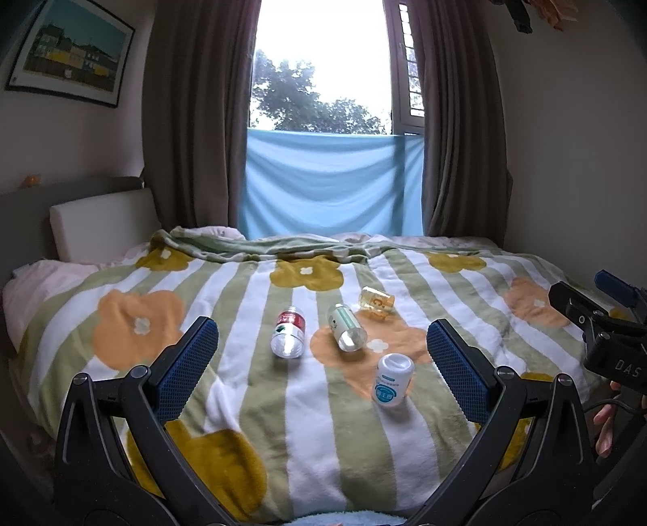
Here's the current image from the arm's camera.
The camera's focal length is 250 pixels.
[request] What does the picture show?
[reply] A gripper with two dark fingers reaches over a bed with a striped, flowered blanket, where several small containers lie in front of a bright window.
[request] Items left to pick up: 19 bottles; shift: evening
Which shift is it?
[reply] Evening
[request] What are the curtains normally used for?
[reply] Covering a window, blocking light
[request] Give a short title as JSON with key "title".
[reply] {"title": "Gripper Over a Bedroom Bed"}
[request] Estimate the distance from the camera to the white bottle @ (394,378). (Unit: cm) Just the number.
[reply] 31.9
